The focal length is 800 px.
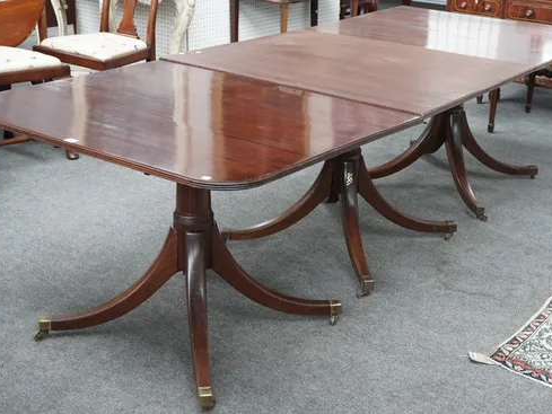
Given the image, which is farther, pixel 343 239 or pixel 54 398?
pixel 343 239

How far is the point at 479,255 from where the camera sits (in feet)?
9.51

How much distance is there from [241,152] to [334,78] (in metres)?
0.78

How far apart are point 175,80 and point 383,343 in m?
1.00

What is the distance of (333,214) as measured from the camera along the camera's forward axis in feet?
10.5

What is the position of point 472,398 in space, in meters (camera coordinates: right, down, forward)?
(0.52, 0.50, 2.10)

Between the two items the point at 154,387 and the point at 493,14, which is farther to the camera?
the point at 493,14

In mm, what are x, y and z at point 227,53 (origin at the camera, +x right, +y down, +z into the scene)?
(-168, -533, 2785)

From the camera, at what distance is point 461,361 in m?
2.26

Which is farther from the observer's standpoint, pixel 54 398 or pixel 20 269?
pixel 20 269

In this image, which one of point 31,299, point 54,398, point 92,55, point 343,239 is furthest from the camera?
point 92,55

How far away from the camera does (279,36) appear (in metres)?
3.09

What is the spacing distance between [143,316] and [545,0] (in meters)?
2.68

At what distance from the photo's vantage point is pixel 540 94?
5051 millimetres

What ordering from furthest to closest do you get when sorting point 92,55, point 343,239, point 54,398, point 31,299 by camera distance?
1. point 92,55
2. point 343,239
3. point 31,299
4. point 54,398

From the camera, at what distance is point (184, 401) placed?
2071mm

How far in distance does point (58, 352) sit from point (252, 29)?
11.0ft

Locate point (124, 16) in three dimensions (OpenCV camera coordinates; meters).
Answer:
(-0.78, -0.99, 4.17)

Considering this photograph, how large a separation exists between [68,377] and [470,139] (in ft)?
6.82

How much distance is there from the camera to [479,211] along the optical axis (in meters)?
3.19

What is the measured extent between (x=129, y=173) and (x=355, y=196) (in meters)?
1.27

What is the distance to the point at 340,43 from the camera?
9.82ft

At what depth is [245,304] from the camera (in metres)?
2.55
